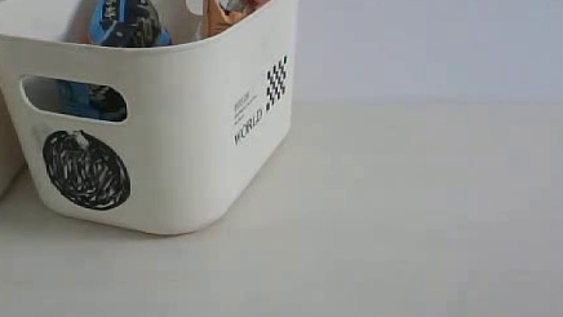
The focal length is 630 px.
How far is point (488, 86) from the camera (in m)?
0.652
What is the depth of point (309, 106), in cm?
66.1
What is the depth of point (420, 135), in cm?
60.5
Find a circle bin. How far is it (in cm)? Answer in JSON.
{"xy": [187, 153], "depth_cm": 42.5}
